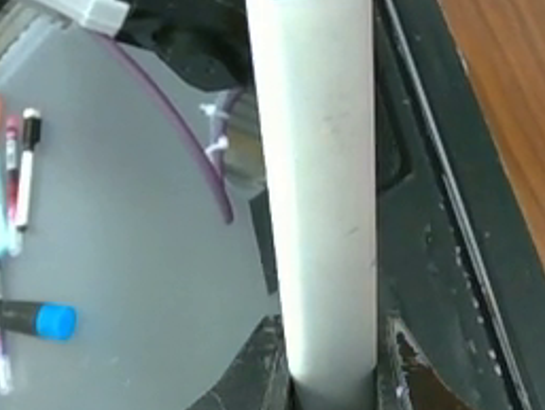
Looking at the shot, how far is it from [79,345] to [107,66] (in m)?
0.231

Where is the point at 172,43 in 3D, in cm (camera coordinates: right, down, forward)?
(-4.7, -7.7, 40.6)

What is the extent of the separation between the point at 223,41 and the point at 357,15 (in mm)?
333

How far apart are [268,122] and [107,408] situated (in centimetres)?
53.1

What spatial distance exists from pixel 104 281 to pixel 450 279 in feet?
1.004

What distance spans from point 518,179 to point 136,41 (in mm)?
201

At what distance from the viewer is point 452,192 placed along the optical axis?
428 mm

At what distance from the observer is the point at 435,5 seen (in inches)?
18.44

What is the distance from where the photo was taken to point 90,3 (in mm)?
390

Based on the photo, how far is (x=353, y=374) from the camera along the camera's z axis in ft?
0.377

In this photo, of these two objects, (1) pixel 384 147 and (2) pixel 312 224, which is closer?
(2) pixel 312 224

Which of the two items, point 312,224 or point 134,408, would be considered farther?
point 134,408

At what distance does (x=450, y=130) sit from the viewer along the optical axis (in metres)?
0.438

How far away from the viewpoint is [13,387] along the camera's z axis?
0.689 meters

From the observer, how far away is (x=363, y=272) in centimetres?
10.6

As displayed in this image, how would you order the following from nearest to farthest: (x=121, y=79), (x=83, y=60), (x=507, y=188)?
(x=507, y=188)
(x=121, y=79)
(x=83, y=60)

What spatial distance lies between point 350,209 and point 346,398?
32mm

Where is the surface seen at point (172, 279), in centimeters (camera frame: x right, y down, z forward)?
(-6.6, 5.0, 57.0)

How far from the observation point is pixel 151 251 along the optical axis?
1.960ft

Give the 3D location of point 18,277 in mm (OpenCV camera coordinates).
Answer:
(-215, 62, 729)

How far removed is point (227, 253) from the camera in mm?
534

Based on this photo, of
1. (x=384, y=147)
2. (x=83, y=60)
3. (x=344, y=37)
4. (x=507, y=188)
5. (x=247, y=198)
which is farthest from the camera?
(x=83, y=60)

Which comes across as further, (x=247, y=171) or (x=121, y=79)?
(x=121, y=79)
